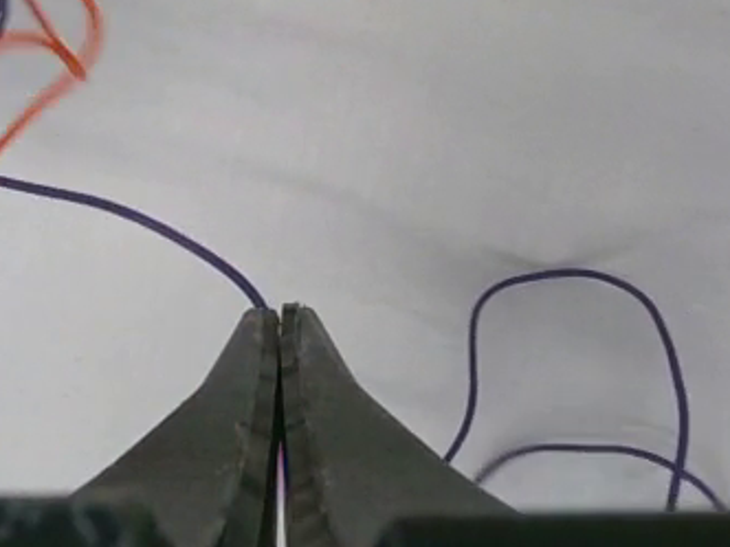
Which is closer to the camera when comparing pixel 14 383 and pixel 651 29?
pixel 651 29

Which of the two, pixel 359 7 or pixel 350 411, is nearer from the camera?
pixel 350 411

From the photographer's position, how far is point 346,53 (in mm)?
254

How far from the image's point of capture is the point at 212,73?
269mm

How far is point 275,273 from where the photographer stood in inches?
10.47

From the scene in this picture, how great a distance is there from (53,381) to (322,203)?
0.355 feet

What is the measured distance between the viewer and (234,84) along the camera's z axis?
26.6 cm

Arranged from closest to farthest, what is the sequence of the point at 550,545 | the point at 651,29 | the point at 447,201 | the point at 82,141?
the point at 550,545 → the point at 651,29 → the point at 447,201 → the point at 82,141

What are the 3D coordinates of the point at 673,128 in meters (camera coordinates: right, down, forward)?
(0.072, -0.035, 0.227)

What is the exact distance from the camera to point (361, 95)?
9.98 inches

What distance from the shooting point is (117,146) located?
28.2cm

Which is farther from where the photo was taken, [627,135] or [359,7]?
[359,7]

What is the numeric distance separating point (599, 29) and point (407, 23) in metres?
0.049

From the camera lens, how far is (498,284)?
0.801 ft

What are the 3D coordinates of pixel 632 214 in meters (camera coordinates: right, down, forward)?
(0.063, -0.015, 0.232)

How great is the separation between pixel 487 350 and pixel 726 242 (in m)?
0.062

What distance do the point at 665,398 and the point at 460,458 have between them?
0.173 feet

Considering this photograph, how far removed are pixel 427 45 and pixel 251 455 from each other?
0.578ft

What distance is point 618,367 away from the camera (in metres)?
0.235

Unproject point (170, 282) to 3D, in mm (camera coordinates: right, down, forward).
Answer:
(-58, 2, 278)

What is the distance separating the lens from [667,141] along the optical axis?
227 millimetres

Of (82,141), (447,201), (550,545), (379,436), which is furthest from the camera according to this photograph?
(82,141)

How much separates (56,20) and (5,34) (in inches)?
0.82
